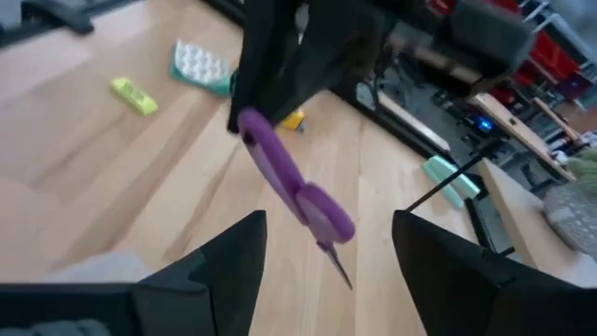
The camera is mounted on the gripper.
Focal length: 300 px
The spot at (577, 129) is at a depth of 303.2 cm.
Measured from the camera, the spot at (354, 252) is 37.0 cm away.
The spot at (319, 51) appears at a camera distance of 13.5 cm.
